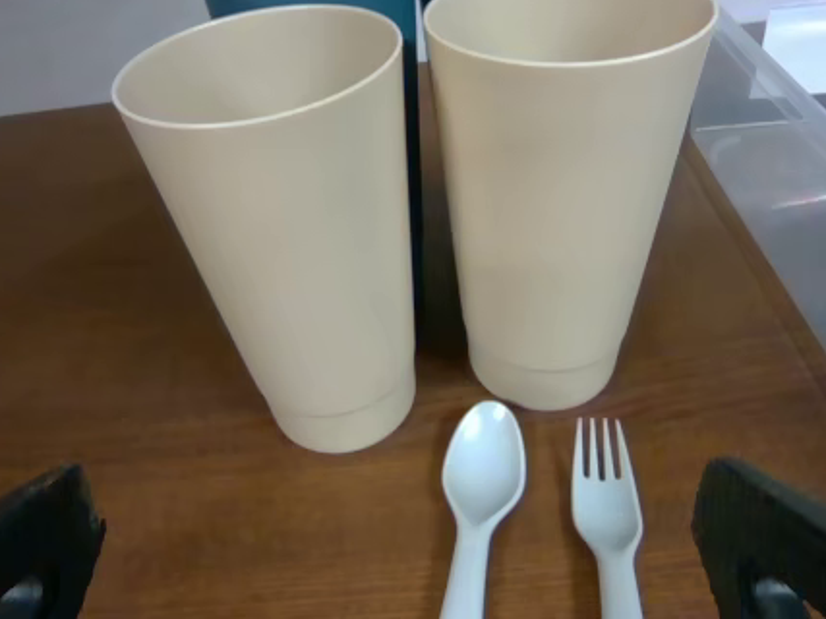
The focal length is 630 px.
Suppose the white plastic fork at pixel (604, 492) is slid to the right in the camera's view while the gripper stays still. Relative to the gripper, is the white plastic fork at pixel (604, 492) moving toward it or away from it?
Away from it.
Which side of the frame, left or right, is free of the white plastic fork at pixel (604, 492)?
Left.
